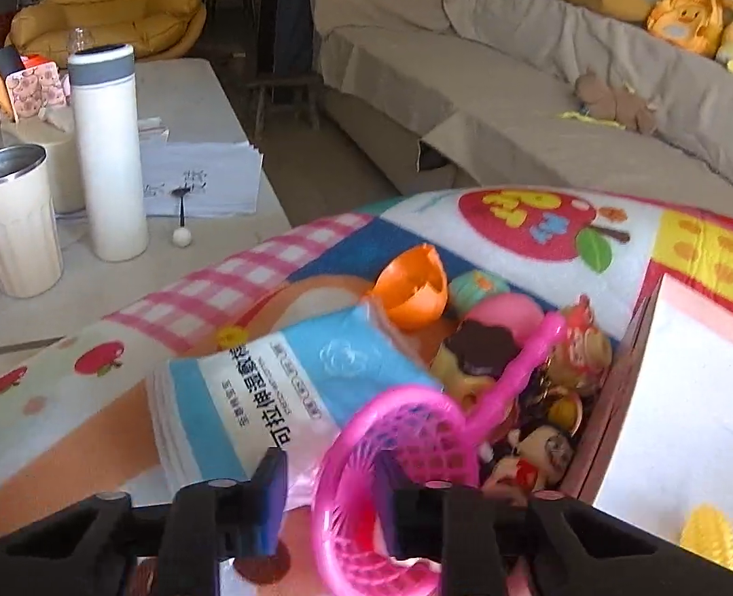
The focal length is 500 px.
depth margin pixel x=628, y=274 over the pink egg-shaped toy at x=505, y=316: 4 inches
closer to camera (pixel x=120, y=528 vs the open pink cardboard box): pixel x=120, y=528
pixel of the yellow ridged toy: x=712, y=537
